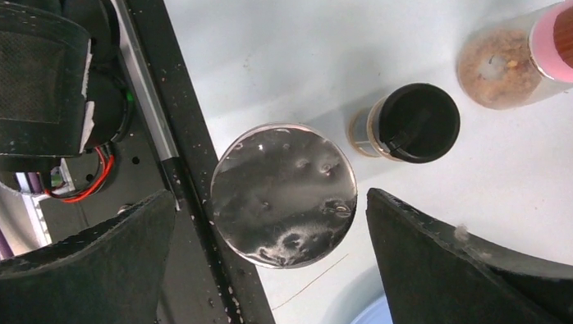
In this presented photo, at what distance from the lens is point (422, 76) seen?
0.924ft

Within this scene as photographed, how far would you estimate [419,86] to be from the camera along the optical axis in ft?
0.592

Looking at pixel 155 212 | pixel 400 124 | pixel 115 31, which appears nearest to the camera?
pixel 155 212

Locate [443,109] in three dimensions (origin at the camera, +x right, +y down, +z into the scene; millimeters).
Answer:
(79, -26, 180)

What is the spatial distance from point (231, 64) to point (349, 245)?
173 millimetres

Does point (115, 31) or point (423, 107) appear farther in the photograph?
point (115, 31)

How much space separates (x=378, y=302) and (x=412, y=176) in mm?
99

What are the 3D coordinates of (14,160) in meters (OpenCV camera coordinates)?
(-0.125, -0.001, 0.155)

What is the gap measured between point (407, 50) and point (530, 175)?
0.138 metres

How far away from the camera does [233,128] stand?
28.2 cm

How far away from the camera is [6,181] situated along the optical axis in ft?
0.919

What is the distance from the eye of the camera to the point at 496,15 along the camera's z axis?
0.281 m

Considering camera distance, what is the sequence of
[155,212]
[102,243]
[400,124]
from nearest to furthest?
1. [102,243]
2. [155,212]
3. [400,124]

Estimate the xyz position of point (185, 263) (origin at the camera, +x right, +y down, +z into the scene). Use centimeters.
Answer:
(-8.2, 8.2, 28.2)

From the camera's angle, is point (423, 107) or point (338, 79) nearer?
point (423, 107)

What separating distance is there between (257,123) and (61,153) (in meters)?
0.148

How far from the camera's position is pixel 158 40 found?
28.5 cm

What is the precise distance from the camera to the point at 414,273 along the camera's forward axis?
0.338 feet

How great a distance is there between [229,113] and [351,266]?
157mm

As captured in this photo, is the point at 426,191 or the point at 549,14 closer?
the point at 549,14

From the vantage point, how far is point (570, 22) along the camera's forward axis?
18.2 cm

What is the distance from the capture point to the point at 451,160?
283 mm

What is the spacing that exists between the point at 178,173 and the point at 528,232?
28.1 centimetres
